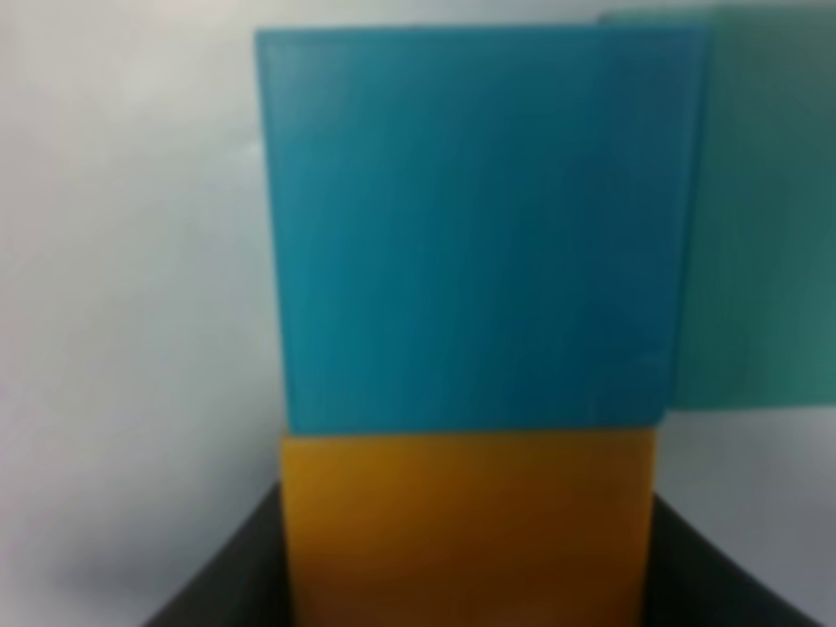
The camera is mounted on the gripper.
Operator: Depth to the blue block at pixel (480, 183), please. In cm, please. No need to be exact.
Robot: 8cm.
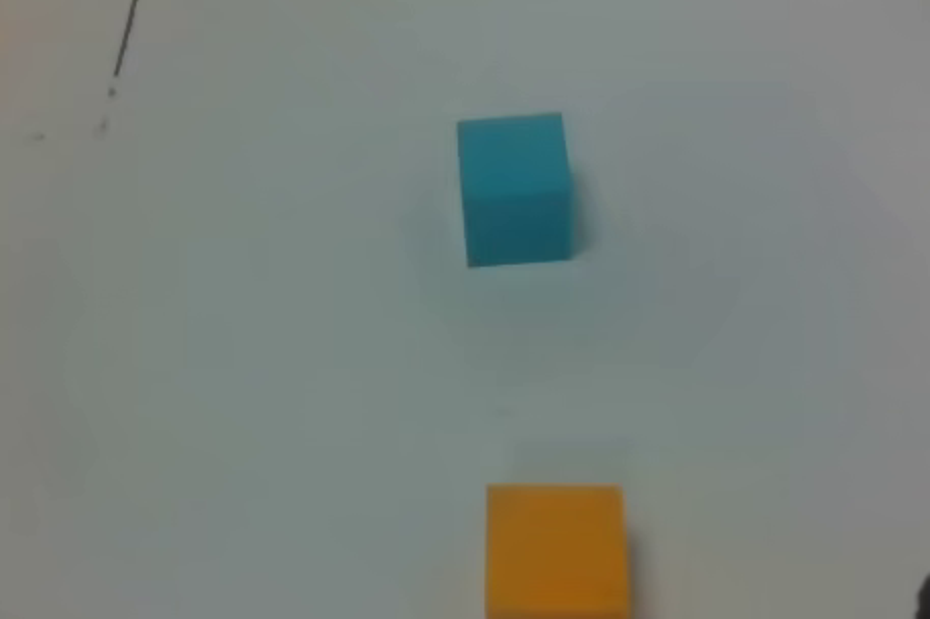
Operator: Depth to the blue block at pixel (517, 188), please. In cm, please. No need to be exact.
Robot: 44cm.
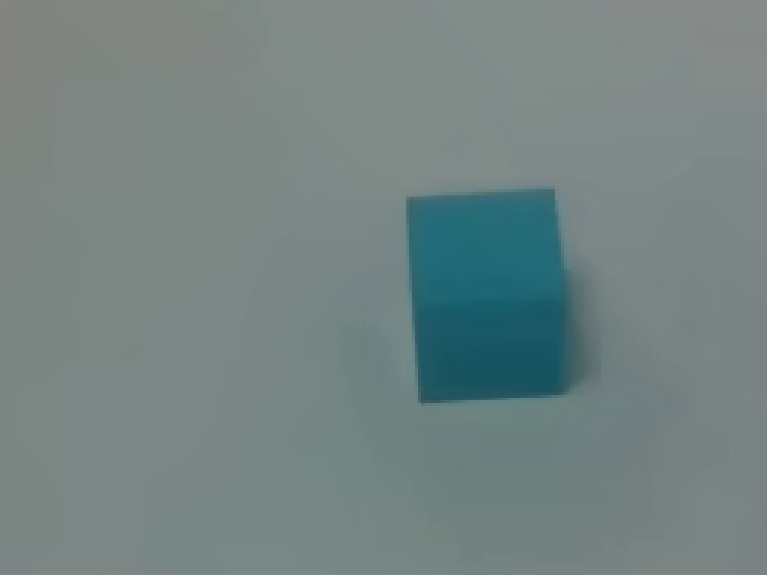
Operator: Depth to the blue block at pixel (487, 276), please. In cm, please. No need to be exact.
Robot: 45cm.
